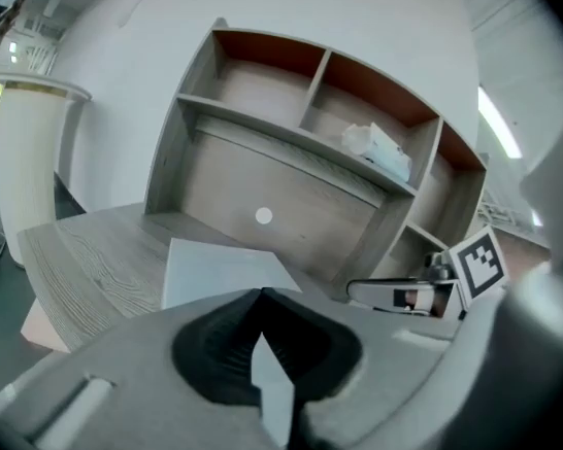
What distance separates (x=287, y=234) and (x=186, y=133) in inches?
16.69

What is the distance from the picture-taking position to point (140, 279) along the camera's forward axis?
0.635ft

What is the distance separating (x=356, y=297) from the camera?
181 millimetres

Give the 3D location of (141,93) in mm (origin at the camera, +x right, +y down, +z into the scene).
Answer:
(-542, -526, 348)

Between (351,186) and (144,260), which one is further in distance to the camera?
(351,186)

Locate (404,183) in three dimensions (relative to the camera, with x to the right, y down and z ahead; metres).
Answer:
(0.266, -0.084, 0.287)

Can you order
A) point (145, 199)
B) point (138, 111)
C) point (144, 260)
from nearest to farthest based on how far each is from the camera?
point (144, 260), point (145, 199), point (138, 111)

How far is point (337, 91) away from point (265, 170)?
31.3 centimetres

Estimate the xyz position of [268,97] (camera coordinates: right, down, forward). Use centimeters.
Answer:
(-2.8, -35.8, 35.8)

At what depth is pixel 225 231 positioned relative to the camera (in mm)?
478

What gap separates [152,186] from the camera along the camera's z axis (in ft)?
1.07

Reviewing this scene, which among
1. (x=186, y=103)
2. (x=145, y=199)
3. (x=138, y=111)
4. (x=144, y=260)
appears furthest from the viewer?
(x=138, y=111)

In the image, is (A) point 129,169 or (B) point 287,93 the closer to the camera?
(B) point 287,93

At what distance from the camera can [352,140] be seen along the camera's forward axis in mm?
309

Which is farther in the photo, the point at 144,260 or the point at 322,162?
the point at 322,162

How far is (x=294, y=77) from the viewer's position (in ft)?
1.10

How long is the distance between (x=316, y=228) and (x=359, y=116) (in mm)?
345

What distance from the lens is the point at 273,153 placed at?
399 mm

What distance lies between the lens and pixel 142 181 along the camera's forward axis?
44.6 centimetres

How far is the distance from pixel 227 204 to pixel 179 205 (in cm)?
17.5

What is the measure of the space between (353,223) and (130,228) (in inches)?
23.20

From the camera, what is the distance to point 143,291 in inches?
7.12

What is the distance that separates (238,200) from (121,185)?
55.7 cm
